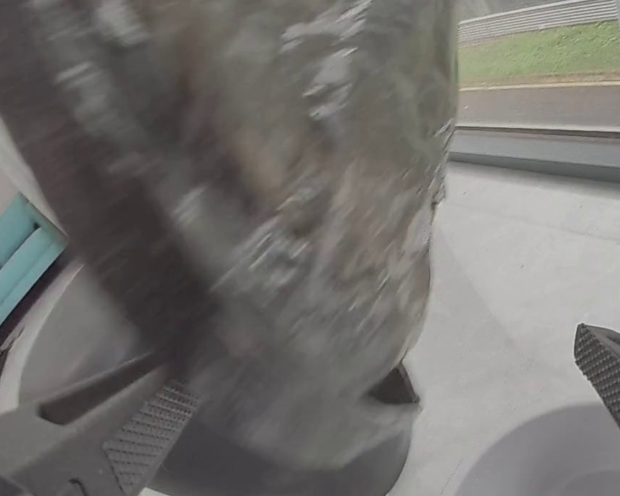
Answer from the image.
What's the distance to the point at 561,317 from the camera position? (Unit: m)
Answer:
0.487 m
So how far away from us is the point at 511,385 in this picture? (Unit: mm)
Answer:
488 mm
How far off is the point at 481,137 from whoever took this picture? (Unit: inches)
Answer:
31.6 in
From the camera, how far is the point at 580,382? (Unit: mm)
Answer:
416 mm
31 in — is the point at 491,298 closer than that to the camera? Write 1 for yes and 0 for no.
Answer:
1
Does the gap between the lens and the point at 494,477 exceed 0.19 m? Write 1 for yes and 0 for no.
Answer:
1
